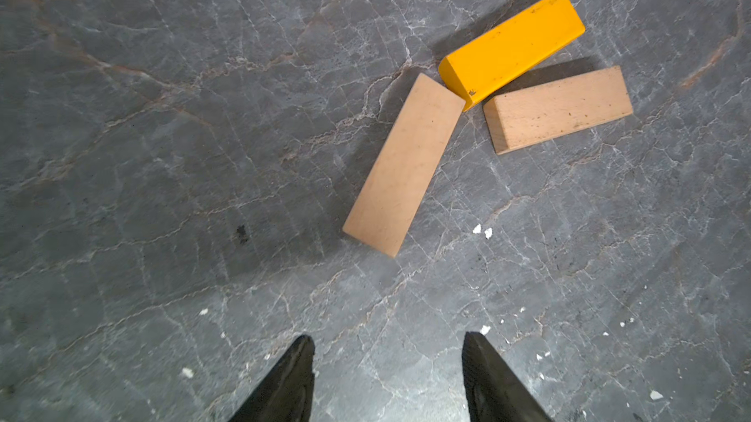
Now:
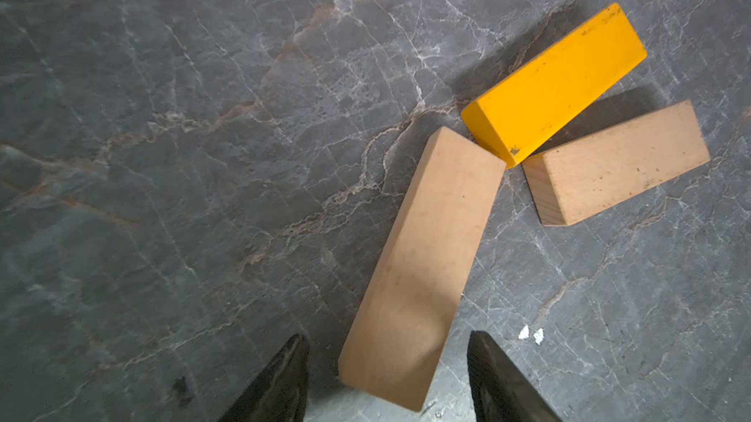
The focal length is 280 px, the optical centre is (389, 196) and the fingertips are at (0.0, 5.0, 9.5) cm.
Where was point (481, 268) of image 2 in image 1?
[447, 179]
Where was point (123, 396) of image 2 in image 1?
[206, 232]
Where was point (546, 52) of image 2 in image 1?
[502, 24]
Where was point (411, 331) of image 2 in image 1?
[390, 205]
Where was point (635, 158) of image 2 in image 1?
[568, 105]
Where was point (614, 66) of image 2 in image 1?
[557, 37]
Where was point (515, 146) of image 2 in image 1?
[472, 89]
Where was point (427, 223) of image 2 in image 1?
[405, 137]
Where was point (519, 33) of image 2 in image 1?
[488, 12]
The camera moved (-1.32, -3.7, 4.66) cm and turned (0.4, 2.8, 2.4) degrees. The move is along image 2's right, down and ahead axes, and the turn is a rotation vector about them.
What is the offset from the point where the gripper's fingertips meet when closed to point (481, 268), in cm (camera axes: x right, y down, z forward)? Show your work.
Same point in image 1: (447, 179)
Lens distortion: small
Corrected for the turn = (447, 179) rotated by (-0.4, -2.8, -2.4) degrees = (432, 179)
Parallax in y = 179 - 268 = -89 px
Pixels from centre = 179 - 196 = -17 px
Depth = (focal length * move down - pixels from centre * move ahead) / parallax = (280 * (-3.7) - (-17) * 4.66) / (-89) = (-1036 - (-79.22)) / (-89) = -956.78 / (-89) = 10.8 cm
Right of the camera: about 3.6 cm
Down from the camera: about 2.6 cm
Offset = (right, down, depth) - fingertips = (3.6, 2.6, 10.8) - (0.0, 5.0, 9.5) = (3.6, -2.4, 1.3) cm
Between the fingers? no
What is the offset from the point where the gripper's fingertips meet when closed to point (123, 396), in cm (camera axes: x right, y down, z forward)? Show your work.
Same point in image 1: (206, 232)
Lens distortion: small
Corrected for the turn = (206, 232) rotated by (-0.4, -2.8, -2.4) degrees = (187, 243)
Parallax in y = 243 - 396 = -153 px
Pixels from centre = 243 - 196 = 47 px
Depth = (focal length * move down - pixels from centre * move ahead) / parallax = (280 * (-3.7) - 47 * 4.66) / (-153) = (-1036 - 219.02) / (-153) = -1255.02 / (-153) = 8.2 cm
Right of the camera: about -7.9 cm
Down from the camera: about 5.6 cm
Offset = (right, down, depth) - fingertips = (-7.9, 5.6, 8.2) - (0.0, 5.0, 9.5) = (-7.9, 0.6, -1.3) cm
Between the fingers? no
